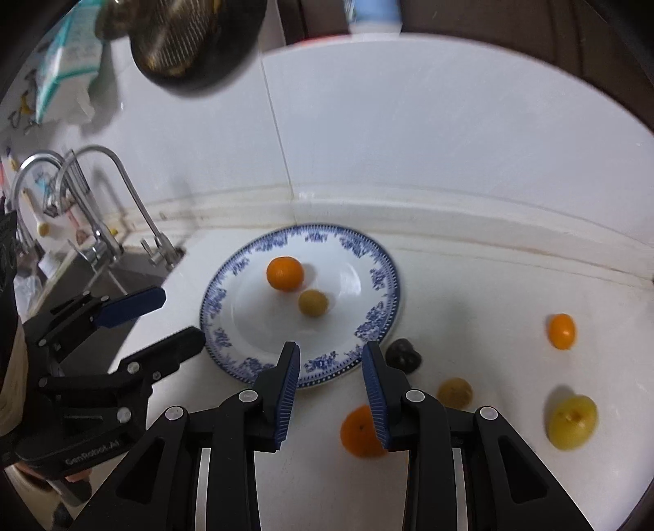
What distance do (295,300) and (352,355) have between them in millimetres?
93

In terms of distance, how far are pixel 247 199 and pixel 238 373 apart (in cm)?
26.2

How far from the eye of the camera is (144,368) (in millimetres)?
89

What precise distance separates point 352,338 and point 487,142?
255mm

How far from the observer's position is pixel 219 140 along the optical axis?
0.960 feet

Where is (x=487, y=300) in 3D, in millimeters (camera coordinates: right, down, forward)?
(167, 22, 232)

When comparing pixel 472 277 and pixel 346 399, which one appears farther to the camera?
pixel 472 277

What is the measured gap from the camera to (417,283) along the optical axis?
0.857 feet

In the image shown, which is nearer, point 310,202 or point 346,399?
point 346,399

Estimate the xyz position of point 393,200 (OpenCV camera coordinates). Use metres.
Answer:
(0.078, -0.100, 0.299)

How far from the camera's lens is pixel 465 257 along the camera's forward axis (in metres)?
0.277

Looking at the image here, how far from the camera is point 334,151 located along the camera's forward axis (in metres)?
0.275

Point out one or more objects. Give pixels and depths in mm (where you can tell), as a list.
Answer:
- dull olive-yellow round fruit (312, 303): 240 mm
- brownish-yellow round fruit (454, 392): 157 mm
- small oval orange kumquat (562, 330)
- stem dimple (573, 418)
- smooth white countertop (490, 294): 236 mm
- glossy orange mandarin (285, 273): 254 mm

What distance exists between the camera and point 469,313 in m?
0.225

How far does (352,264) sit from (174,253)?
1.016ft

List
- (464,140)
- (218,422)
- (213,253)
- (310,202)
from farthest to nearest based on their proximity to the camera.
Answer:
(213,253), (310,202), (464,140), (218,422)

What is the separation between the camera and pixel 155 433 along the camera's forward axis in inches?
2.00

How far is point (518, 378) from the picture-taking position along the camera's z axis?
16.8cm
